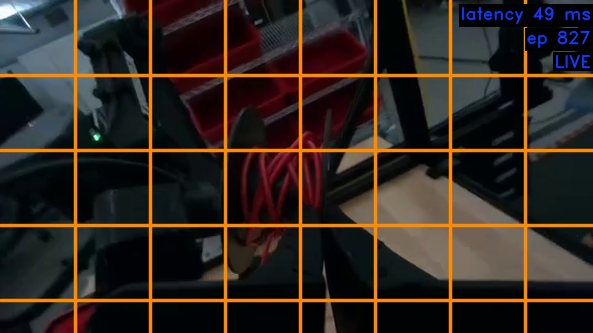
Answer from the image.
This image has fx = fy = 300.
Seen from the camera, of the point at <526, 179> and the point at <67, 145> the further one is the point at <526, 179>.
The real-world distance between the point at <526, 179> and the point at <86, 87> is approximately 433.8 cm.
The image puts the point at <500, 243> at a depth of 36.6 cm.
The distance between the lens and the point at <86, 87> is 356.4 cm.
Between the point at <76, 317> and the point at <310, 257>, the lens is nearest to the point at <310, 257>.
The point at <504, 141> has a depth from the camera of 57.3 cm.
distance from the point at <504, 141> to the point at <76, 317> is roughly 84.4 cm
